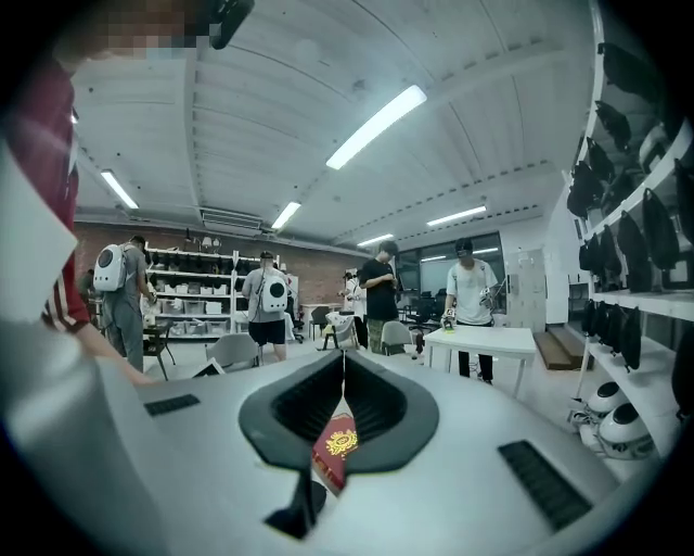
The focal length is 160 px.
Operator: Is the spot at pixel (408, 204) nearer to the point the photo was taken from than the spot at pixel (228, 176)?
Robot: No
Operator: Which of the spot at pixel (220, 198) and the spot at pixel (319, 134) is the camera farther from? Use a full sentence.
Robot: Of the pair the spot at pixel (220, 198) and the spot at pixel (319, 134), the one farther out is the spot at pixel (220, 198).
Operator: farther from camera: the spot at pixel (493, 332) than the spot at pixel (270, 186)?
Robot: No
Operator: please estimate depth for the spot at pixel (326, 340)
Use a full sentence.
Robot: Relative to the camera, the spot at pixel (326, 340) sits at a depth of 1.88 meters.
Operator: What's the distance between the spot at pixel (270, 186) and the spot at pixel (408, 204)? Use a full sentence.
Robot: From the spot at pixel (270, 186) to the spot at pixel (408, 204) it is 2.66 meters.
